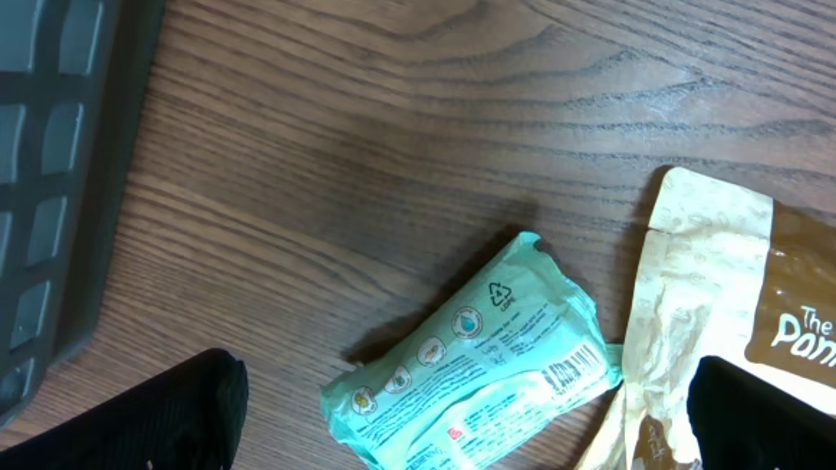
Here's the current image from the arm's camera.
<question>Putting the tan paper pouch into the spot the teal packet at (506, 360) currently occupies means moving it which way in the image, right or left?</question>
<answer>Left</answer>
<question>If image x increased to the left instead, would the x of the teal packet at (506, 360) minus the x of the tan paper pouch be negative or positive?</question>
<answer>Positive</answer>
